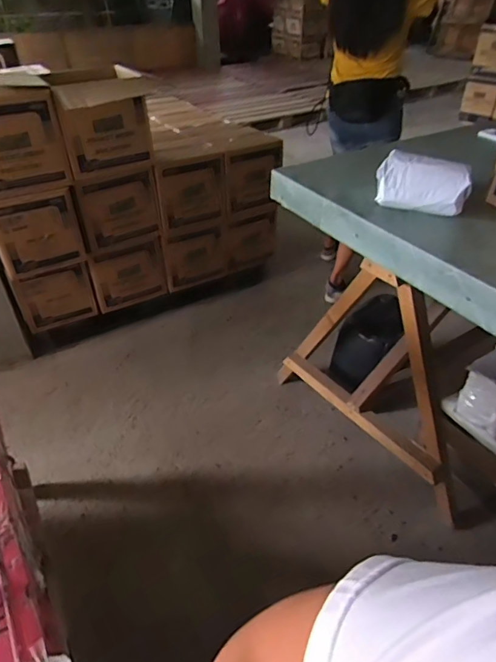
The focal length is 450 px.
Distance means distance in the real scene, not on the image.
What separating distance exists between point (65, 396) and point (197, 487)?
68.0 centimetres

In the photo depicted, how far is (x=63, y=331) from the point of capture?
192.5 centimetres

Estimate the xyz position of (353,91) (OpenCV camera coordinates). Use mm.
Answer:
(387, -881, 1652)

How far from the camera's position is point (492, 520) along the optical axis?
4.517ft

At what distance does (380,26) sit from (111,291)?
55.23 inches

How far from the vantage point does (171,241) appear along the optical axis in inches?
74.72

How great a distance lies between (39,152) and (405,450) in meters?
1.445

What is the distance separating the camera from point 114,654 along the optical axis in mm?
1160

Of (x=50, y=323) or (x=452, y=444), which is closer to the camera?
(x=452, y=444)

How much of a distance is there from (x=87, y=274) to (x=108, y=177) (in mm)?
402

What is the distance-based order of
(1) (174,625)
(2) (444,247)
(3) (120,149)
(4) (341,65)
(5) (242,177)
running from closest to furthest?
1. (2) (444,247)
2. (1) (174,625)
3. (3) (120,149)
4. (4) (341,65)
5. (5) (242,177)

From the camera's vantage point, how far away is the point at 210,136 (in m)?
1.857

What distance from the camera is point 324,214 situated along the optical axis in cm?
113.3

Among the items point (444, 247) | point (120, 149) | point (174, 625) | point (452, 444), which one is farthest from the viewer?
point (120, 149)

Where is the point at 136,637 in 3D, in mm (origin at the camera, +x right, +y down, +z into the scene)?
(-300, 823, 1195)

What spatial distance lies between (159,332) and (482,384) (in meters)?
1.315

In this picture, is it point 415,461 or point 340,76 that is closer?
point 415,461

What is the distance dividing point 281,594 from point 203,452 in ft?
1.628

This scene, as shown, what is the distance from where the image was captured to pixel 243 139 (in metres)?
1.811

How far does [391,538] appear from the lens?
1.273 m

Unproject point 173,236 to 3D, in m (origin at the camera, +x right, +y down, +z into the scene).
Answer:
(-0.314, -0.396, 1.880)

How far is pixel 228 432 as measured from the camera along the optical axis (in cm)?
159.7

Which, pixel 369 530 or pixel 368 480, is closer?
pixel 369 530
